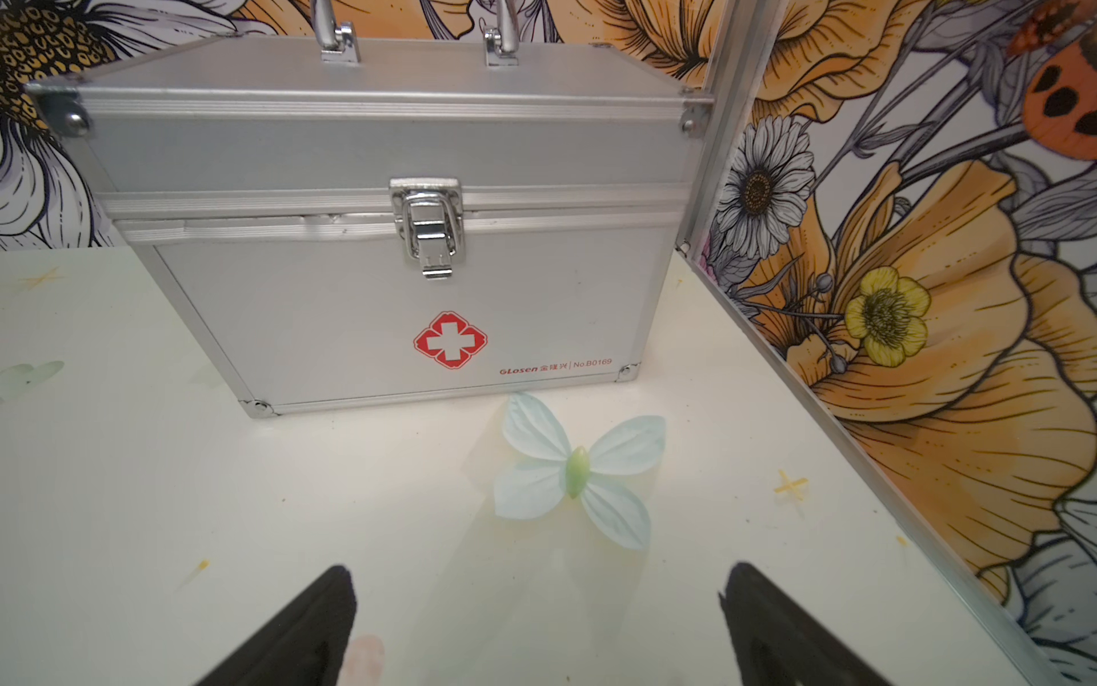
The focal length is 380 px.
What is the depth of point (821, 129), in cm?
31.1
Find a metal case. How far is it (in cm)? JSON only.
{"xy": [397, 224], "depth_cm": 17.3}
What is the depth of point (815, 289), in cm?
33.1
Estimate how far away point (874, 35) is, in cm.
26.6
